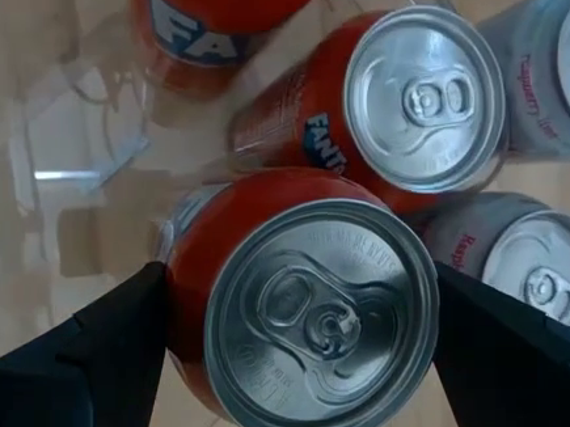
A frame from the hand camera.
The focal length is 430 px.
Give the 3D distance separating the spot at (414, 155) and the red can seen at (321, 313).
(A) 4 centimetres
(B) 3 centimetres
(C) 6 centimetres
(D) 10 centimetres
(C)
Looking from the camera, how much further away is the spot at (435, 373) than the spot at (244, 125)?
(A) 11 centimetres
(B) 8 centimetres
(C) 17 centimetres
(B)
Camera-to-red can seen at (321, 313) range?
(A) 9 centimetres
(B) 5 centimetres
(A)
